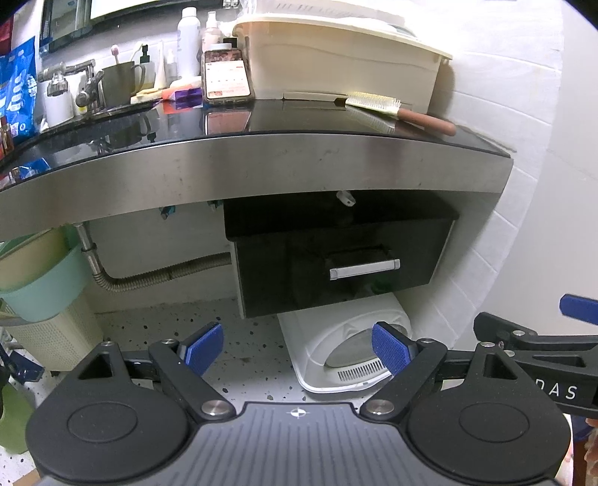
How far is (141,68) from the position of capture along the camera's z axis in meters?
0.484

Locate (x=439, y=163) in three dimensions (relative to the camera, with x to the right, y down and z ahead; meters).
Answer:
(0.191, -0.134, 0.334)

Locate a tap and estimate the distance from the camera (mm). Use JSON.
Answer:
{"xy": [94, 90], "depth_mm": 437}

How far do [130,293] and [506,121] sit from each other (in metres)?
1.254

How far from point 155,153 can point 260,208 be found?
251 millimetres

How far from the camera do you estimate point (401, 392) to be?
67mm

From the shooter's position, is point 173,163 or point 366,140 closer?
point 173,163

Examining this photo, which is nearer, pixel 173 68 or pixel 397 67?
pixel 397 67

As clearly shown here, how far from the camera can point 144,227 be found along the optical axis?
30.19 inches

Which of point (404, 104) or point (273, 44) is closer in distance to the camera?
point (273, 44)

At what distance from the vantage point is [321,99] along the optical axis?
0.441 metres

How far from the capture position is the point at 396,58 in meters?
0.398

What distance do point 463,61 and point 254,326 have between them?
1004mm

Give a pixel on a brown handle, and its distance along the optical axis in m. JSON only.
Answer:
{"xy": [427, 121], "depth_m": 0.338}

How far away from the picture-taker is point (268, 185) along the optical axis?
0.973 feet

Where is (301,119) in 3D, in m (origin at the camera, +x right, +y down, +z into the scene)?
(0.001, -0.171, 0.308)

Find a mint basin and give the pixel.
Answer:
(45, 283)

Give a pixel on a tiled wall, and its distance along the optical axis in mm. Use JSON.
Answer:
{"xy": [512, 230], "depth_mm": 395}

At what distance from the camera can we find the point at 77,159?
0.701 ft

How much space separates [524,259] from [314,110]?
1.418ft

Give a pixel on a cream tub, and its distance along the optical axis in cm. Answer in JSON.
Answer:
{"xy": [336, 64], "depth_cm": 39.6}

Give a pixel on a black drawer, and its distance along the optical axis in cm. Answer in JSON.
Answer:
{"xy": [336, 261], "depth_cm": 49.4}

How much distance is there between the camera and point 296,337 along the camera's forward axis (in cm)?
71.6
